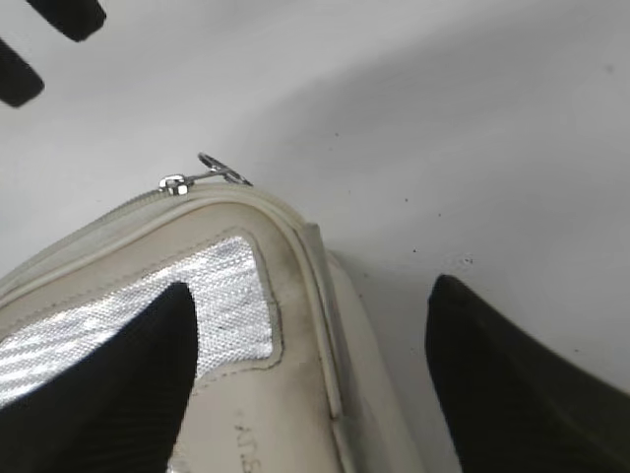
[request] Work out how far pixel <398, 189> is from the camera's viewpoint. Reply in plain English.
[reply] Measured from the camera, pixel <398, 189> is 27.5 cm away.
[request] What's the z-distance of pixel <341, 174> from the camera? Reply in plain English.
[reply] Pixel <341, 174> has a depth from the camera of 28.3 cm.
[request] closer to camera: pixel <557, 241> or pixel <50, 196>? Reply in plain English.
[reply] Of pixel <50, 196> and pixel <557, 241>, the one nearer the lens is pixel <557, 241>.
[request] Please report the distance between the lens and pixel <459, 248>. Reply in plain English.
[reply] Pixel <459, 248> sits 26.3 cm from the camera.
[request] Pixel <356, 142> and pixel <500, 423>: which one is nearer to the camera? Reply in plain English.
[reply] Between pixel <356, 142> and pixel <500, 423>, the one more in the foreground is pixel <500, 423>.
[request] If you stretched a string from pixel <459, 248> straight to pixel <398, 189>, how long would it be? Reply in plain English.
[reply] The segment joining pixel <459, 248> and pixel <398, 189> has a length of 4.7 cm.
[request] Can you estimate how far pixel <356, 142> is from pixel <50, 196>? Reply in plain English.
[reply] In the real scene, pixel <50, 196> and pixel <356, 142> are separated by 20.3 cm, point to point.
